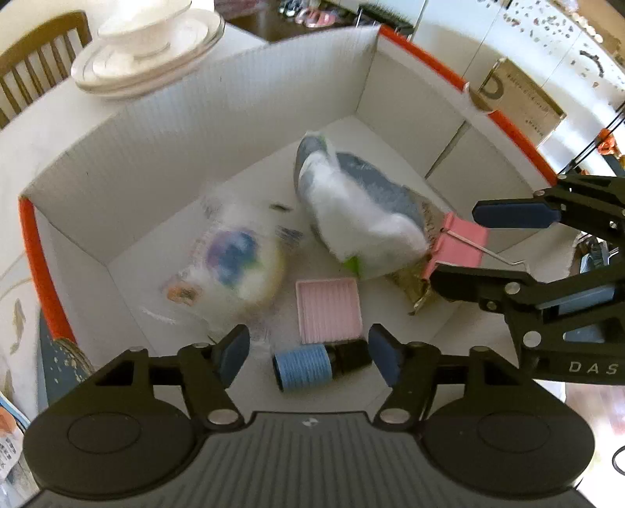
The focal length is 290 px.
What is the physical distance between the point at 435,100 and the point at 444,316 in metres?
0.167

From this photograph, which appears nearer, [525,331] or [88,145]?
[525,331]

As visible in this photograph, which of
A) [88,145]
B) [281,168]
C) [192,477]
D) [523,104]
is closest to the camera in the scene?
[192,477]

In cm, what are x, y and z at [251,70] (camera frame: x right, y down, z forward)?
(-3.6, -11.7, 15.1)

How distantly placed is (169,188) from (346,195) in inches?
5.02

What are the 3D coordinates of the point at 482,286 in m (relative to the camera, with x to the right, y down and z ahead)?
(0.076, 0.011, 0.112)

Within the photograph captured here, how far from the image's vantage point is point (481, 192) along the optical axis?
0.204 meters

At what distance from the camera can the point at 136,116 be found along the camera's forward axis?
0.122 metres

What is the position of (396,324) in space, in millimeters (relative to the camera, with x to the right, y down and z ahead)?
(62, 45, 199)

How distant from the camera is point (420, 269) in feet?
0.594

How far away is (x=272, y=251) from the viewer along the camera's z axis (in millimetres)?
168

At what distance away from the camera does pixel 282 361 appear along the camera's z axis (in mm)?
158

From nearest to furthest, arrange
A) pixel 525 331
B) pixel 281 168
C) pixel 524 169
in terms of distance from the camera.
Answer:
pixel 525 331
pixel 524 169
pixel 281 168

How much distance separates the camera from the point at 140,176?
0.155 m

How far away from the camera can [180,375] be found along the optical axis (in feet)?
0.278

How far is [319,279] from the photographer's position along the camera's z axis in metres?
0.203

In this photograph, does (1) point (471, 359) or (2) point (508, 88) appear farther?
(2) point (508, 88)

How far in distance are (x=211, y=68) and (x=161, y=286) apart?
0.483 feet

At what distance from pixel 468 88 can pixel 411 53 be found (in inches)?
2.02

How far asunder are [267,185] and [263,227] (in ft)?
0.227

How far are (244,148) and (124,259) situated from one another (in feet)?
0.411

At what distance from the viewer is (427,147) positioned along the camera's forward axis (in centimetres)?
22.6

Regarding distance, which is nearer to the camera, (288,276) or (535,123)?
(288,276)
